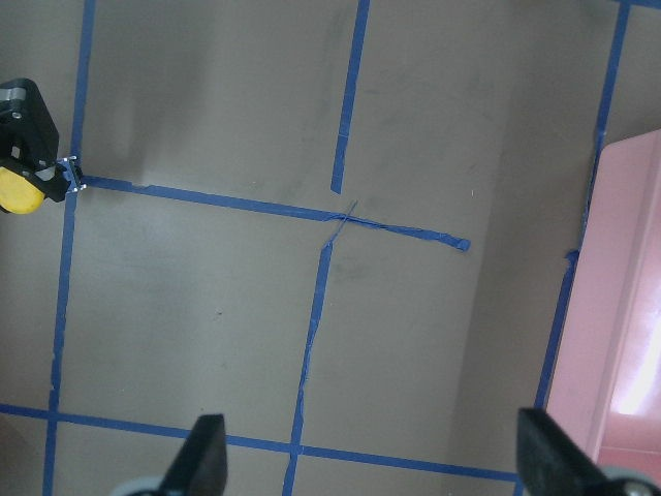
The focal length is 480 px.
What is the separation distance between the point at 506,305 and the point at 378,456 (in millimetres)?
198

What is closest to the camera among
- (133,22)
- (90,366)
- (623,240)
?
(623,240)

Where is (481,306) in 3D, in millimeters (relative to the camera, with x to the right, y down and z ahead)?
(146, 55, 467)

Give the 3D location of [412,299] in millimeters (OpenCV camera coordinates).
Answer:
(78, 48, 465)

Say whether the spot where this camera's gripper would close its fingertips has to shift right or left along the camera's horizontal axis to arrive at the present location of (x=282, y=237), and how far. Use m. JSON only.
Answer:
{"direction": "left", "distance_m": 0.059}

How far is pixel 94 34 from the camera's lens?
0.428m

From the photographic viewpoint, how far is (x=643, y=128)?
447 millimetres

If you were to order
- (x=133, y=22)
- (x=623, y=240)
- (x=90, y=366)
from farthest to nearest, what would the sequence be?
(x=90, y=366) > (x=133, y=22) > (x=623, y=240)

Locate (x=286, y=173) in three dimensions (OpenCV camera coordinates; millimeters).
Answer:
(-42, -72, 447)

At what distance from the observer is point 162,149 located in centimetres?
44.2

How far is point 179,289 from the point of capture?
460 mm

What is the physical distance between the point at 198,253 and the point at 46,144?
15.8cm

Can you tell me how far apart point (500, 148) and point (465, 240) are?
9.1cm

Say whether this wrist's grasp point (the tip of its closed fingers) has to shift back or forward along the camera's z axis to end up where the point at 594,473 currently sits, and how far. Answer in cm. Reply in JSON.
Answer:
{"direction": "back", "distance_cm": 5.0}

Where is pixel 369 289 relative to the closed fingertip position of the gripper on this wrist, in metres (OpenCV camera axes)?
(0.024, -0.019, 0.302)

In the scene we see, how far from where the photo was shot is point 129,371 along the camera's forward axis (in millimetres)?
469

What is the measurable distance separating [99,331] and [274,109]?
0.888 feet

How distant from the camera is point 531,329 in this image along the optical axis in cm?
47.1

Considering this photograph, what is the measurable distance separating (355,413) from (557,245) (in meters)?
0.256

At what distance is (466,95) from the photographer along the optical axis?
1.446 feet

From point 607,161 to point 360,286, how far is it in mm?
252

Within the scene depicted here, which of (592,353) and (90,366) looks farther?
(90,366)

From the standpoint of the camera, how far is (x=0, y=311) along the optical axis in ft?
1.507

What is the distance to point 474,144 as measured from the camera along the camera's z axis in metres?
0.447

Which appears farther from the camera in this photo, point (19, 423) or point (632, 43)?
point (19, 423)

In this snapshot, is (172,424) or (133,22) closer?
(133,22)

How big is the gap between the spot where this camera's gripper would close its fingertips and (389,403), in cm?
33.5
